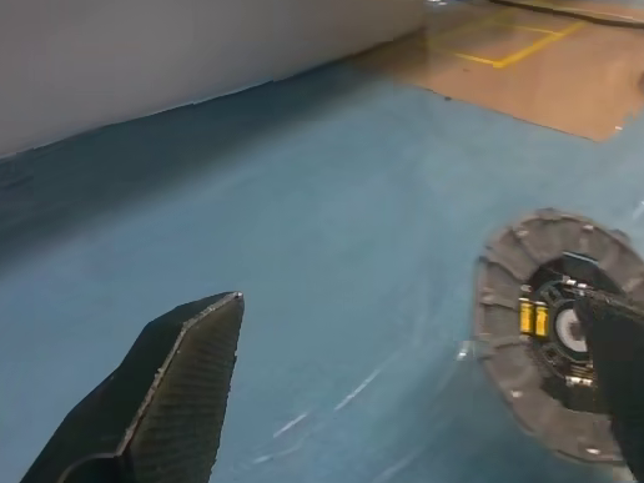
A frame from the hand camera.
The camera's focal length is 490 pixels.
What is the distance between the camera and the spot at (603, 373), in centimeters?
roughly 9 cm
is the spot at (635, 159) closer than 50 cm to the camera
yes
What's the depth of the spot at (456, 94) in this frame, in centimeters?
roughly 47 cm
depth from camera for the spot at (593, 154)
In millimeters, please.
roughly 365 mm
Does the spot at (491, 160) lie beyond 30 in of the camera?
no
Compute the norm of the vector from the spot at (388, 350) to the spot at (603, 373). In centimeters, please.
roughly 16 cm
